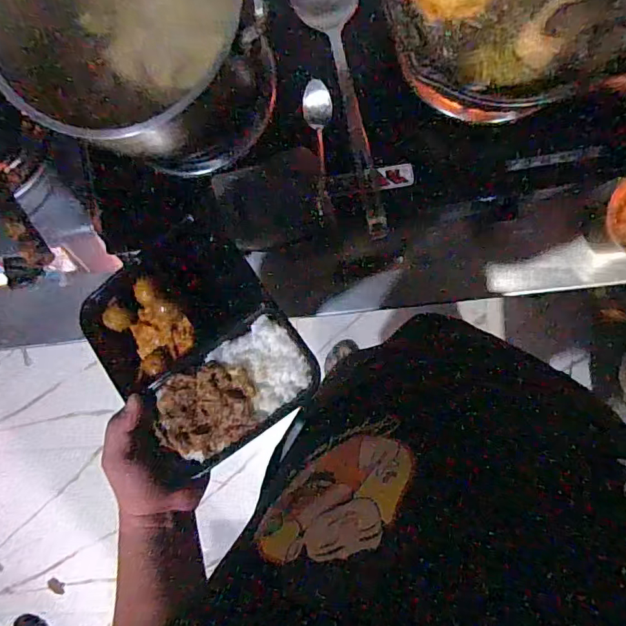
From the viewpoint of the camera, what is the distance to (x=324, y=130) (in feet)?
2.114

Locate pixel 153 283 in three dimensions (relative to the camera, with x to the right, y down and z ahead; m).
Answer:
(-0.162, -0.029, 0.493)

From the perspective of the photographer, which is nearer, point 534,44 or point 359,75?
point 534,44

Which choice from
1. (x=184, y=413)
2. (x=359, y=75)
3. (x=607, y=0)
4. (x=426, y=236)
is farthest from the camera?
(x=426, y=236)

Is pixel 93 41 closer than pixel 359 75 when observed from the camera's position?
Yes

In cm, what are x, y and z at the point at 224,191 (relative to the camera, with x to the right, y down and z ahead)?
(-11.8, -16.1, 65.2)

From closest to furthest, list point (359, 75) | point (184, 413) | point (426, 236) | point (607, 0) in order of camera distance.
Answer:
point (184, 413) < point (607, 0) < point (359, 75) < point (426, 236)

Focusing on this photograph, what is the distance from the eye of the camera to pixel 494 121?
24.90 inches

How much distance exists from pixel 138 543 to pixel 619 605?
0.429 meters

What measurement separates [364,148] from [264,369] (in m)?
0.363

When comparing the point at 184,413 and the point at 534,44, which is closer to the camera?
the point at 184,413

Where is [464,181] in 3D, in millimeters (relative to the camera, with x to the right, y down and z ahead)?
(212, -182, 669)

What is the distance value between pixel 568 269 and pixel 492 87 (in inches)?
11.29

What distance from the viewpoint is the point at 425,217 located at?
688 millimetres

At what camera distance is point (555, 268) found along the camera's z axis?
2.270 feet

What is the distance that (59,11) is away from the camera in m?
0.548

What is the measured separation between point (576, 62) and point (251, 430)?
1.743 ft

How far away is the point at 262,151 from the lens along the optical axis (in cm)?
65.5

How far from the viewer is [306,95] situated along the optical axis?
0.630 metres

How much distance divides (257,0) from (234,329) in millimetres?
423

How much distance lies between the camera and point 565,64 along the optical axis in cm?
54.1

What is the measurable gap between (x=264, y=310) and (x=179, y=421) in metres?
0.136

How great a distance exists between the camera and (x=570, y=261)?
68.6 cm
